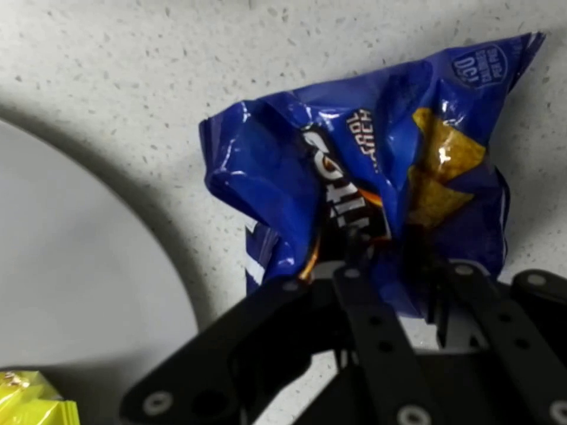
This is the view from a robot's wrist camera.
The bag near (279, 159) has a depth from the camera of 16.2 centimeters.
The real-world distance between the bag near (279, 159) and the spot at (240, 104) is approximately 2.6 centimeters.
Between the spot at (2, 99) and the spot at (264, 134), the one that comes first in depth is the spot at (264, 134).
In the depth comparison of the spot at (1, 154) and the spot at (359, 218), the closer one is the spot at (359, 218).
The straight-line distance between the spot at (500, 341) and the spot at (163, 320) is 19.3 centimeters.
